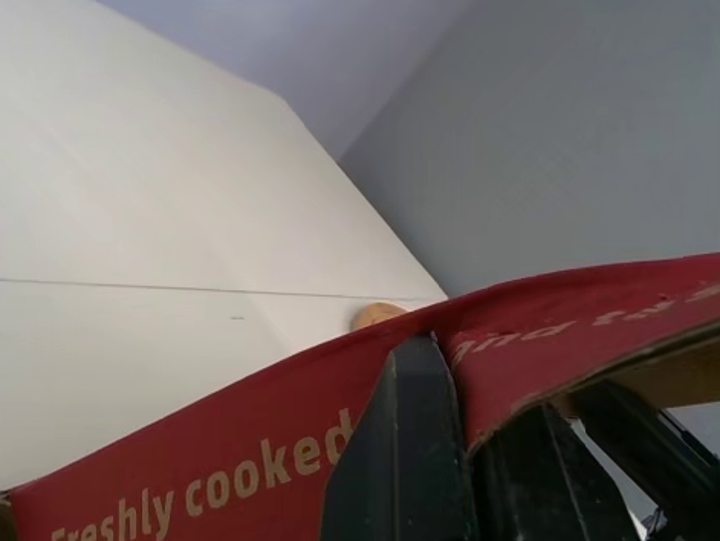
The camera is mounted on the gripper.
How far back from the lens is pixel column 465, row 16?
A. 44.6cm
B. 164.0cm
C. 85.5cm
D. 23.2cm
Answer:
C.
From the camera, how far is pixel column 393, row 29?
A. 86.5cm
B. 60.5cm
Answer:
A.
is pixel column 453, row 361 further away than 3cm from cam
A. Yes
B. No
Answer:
A.
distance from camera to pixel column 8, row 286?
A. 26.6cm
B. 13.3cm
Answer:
A.
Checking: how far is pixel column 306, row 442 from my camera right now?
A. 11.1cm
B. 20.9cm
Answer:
A.
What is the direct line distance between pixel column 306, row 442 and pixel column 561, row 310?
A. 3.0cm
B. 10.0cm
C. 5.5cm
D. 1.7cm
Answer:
C.
